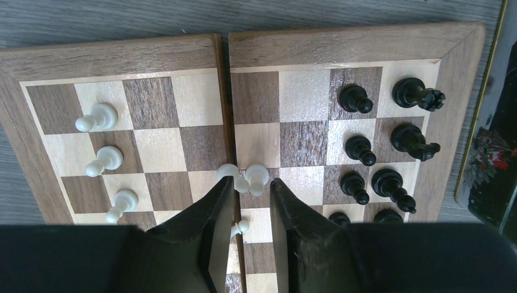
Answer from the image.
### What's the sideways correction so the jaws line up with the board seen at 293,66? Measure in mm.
right by 25

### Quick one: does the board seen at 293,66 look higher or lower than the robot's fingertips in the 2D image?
higher

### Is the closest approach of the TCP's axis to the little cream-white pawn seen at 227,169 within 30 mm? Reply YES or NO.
YES

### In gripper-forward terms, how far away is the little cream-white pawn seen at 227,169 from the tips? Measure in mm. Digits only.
17

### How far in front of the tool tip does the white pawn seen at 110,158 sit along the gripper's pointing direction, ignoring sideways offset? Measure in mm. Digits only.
21

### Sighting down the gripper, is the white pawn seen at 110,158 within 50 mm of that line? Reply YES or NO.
NO

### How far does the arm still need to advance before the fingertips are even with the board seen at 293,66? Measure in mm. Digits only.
51

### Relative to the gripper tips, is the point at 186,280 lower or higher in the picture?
lower

